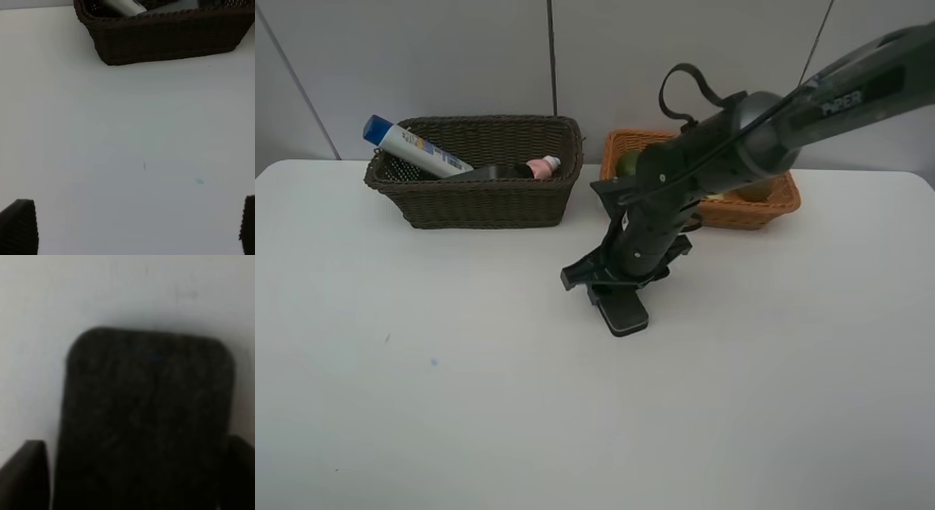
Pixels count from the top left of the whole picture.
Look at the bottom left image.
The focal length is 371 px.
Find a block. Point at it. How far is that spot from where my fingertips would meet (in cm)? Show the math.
Where the fingertips would meet: pixel (133, 460), depth ≈ 12.0 cm
Block: pixel (149, 399), depth ≈ 10.2 cm
Forward = object depth − fingertip depth = 10.2 − 12.0 = -1.8 cm
Right of the fingertips ≈ 0.3 cm
Down from the fingertips ≈ -2.1 cm
Total distance = √(forward² + right² + down²) = √((-1.8)² + 0.3² + (-2.1)²) = 2.8 cm
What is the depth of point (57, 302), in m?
0.12
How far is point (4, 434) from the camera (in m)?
0.12
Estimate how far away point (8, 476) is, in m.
0.09
